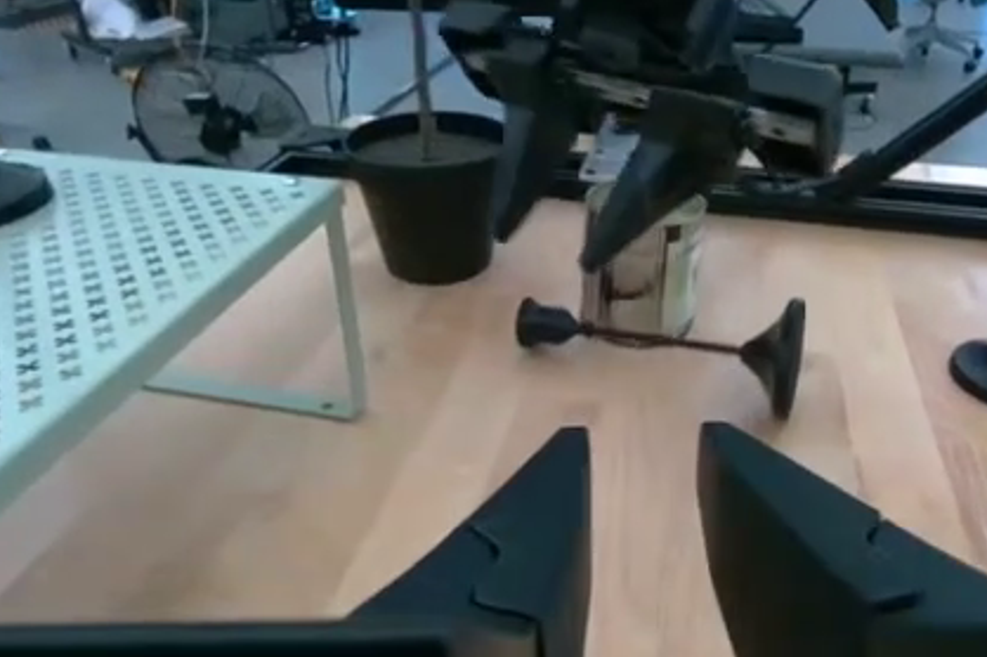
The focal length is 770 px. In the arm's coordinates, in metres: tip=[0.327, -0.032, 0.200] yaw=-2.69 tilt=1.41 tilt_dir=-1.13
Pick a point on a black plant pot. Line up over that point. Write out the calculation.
Black plant pot: at (426, 194)
Where the gripper would land: below the picture
Error right in the picture ≈ -0.098 m
Error up in the picture ≈ 0.399 m
Picture right, in the arm's axes = (cos(yaw), sin(yaw)) = (cos(-2.69), sin(-2.69)) = (-0.900, -0.436)
Picture up, in the arm's axes = (-sin(yaw), cos(yaw)) = (0.436, -0.900)
Move = error right · picture right + error up · picture up = -0.098 · (-0.900, -0.436) + 0.399 · (0.436, -0.900) = (0.262, -0.316) m
New position = tip + move = (0.327, -0.032) + (0.262, -0.316) = (0.589, -0.348) m
Distance to move = √(0.262² + (-0.316)²) = 0.410 m
Lined up before the move (within 0.02 m)? 0.410 ≥ 0.02, so no
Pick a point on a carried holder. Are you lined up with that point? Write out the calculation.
Carried holder: at (546, 324)
Where the gripper would land: below the picture
Error right in the picture ≈ -0.014 m
Error up in the picture ≈ 0.335 m
Picture right, in the arm's axes = (cos(yaw), sin(yaw)) = (cos(-2.69), sin(-2.69)) = (-0.900, -0.436)
Picture up, in the arm's axes = (-sin(yaw), cos(yaw)) = (0.436, -0.900)
Move = error right · picture right + error up · picture up = -0.014 · (-0.900, -0.436) + 0.335 · (0.436, -0.900) = (0.159, -0.295) m
New position = tip + move = (0.327, -0.032) + (0.159, -0.295) = (0.486, -0.327) m
Distance to move = √(0.159² + (-0.295)²) = 0.335 m
Lined up (within 0.02 m)? 0.335 ≥ 0.02, so no
